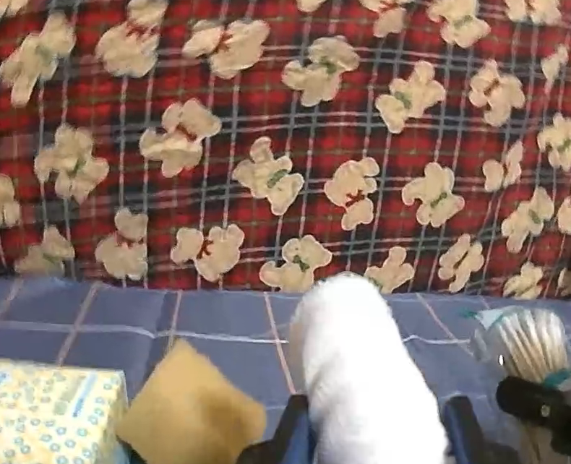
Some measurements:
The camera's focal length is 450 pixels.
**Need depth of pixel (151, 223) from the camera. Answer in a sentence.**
Pixel (151, 223) appears at a camera distance of 42.8cm.

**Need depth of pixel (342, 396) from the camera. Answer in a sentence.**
Pixel (342, 396) appears at a camera distance of 9.8cm.

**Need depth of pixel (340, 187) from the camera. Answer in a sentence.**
Pixel (340, 187) appears at a camera distance of 45.8cm.

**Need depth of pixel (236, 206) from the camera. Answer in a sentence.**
Pixel (236, 206) appears at a camera distance of 44.3cm.

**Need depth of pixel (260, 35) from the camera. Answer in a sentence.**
Pixel (260, 35) appears at a camera distance of 38.6cm.

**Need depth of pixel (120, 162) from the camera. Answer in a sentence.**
Pixel (120, 162) appears at a camera distance of 39.8cm.

